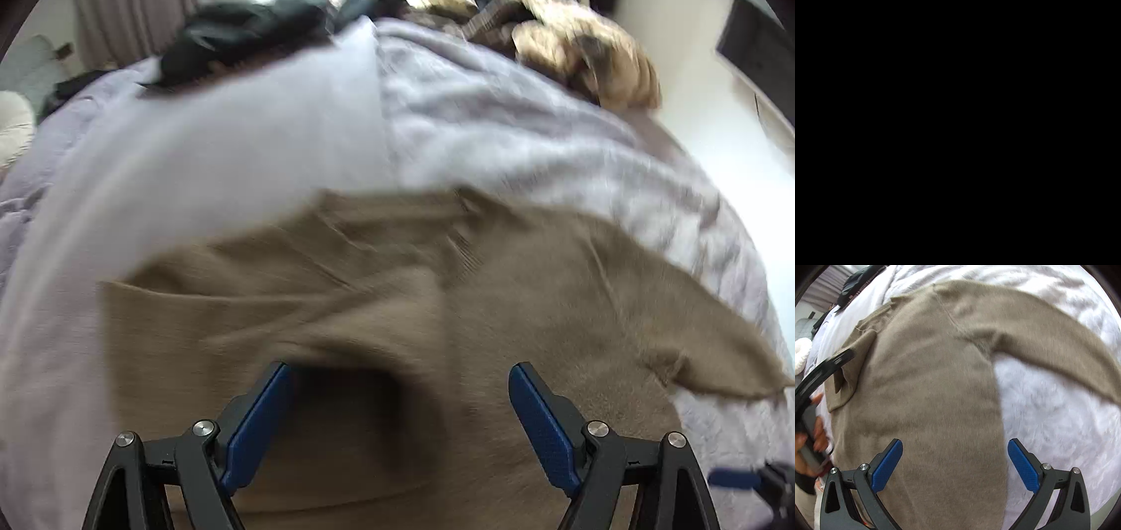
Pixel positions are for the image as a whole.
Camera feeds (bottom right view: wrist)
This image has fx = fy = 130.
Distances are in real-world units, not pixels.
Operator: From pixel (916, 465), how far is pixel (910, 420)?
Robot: 0.065 metres.
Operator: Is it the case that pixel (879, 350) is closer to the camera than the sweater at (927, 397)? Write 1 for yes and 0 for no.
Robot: 0
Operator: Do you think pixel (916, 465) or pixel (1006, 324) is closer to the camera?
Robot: Pixel (1006, 324).
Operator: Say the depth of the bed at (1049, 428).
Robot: 0.119 metres.
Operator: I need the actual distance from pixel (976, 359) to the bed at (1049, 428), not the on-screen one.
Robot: 0.125 metres.
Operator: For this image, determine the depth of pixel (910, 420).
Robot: 0.162 metres.
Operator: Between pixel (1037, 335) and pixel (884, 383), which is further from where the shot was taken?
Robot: Pixel (884, 383).
